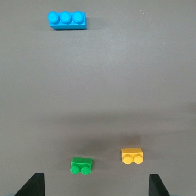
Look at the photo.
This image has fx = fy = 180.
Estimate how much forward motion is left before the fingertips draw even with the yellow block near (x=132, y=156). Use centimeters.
approx. 36.0 cm

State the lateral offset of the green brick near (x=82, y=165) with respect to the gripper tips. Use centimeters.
left by 7.0 cm

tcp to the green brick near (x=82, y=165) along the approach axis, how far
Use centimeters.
approx. 35.8 cm

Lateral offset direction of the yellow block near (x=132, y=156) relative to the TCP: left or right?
right

